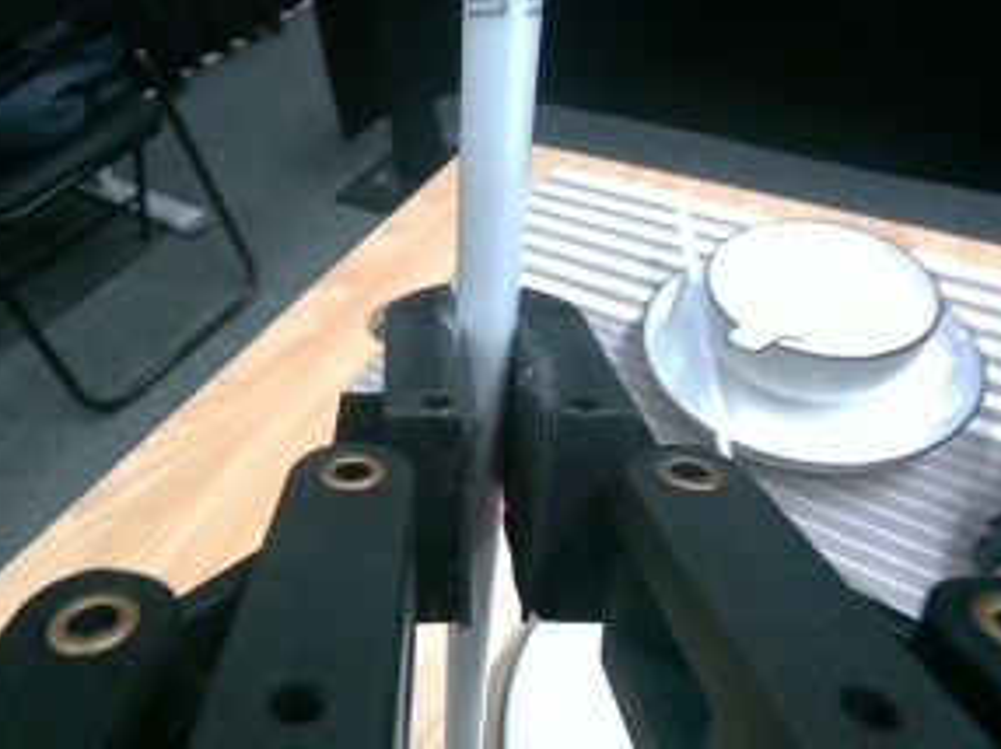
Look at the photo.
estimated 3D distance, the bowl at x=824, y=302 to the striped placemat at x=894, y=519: 12.1 cm
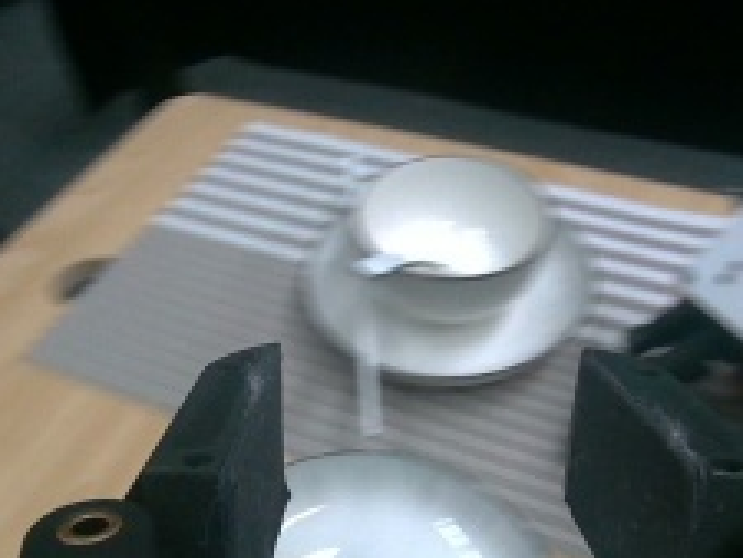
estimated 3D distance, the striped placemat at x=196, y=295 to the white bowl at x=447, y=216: 17.7 cm
